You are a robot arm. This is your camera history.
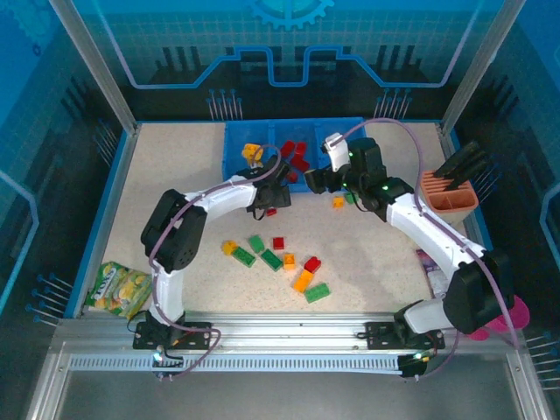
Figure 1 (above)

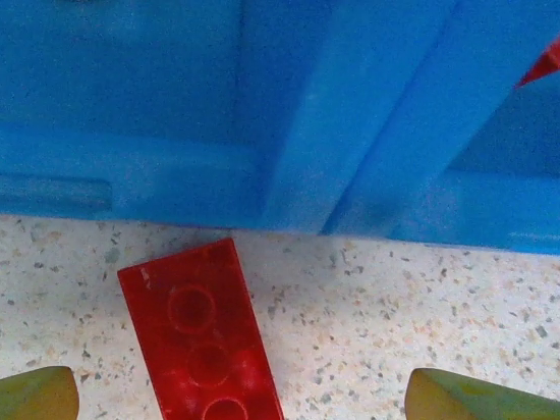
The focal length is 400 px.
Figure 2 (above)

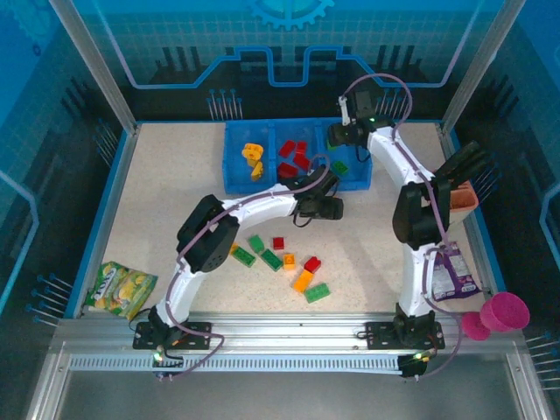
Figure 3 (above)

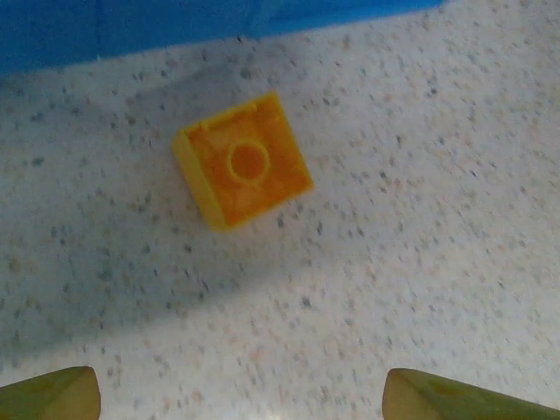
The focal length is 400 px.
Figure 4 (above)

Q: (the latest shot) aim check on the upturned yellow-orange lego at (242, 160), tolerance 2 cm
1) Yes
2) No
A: 2)
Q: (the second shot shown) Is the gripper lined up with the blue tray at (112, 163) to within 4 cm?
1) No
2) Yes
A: 1)
